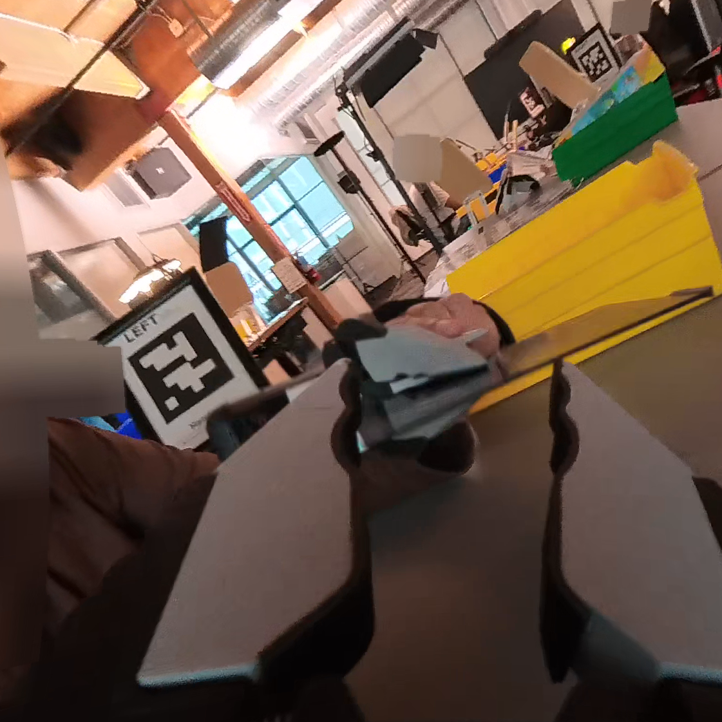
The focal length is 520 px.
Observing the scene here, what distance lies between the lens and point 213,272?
269.8 cm

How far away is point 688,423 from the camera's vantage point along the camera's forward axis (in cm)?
28.4

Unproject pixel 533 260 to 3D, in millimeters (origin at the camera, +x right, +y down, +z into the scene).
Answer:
(213, -118, 607)

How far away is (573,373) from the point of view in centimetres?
11.7

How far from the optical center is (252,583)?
74 mm

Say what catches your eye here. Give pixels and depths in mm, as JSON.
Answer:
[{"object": "sheet", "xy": [608, 328], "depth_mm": 188}, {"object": "yellow bin", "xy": [595, 255], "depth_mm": 398}, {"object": "green bin", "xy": [615, 134], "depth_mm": 1151}, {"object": "framed marker sign", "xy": [180, 375], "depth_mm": 1021}]

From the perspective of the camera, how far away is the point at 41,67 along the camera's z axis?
13.991 ft

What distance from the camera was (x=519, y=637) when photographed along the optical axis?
24.1 cm

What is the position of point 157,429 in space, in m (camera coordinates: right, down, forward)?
(-0.347, 0.132, 1.014)

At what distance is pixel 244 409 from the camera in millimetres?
321

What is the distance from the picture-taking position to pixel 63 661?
67mm

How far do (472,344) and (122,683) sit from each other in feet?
0.846
